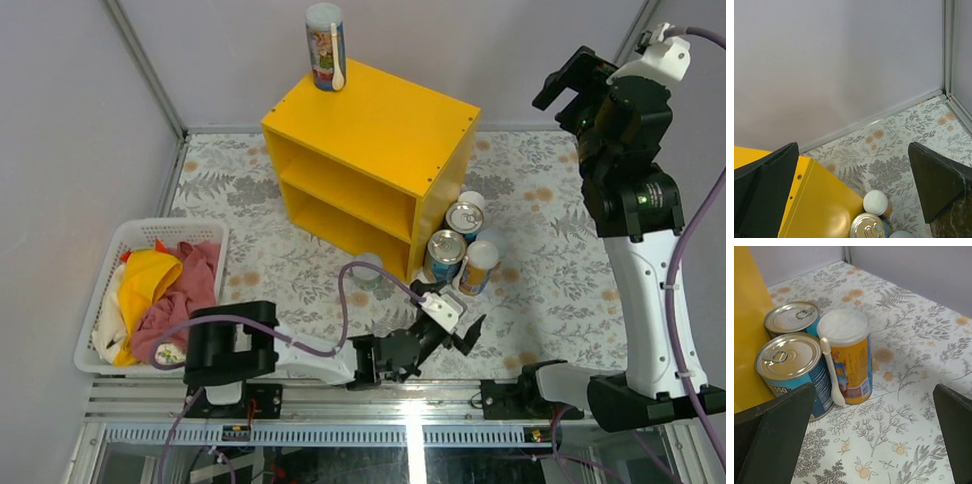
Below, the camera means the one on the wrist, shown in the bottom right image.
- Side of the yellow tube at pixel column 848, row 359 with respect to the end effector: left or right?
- I'd say left.
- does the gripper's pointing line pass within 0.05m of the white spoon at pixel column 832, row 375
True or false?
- False.
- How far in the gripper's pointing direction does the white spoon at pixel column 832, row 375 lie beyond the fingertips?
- Approx. 8.0cm.
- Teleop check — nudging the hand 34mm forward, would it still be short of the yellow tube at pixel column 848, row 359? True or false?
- True.
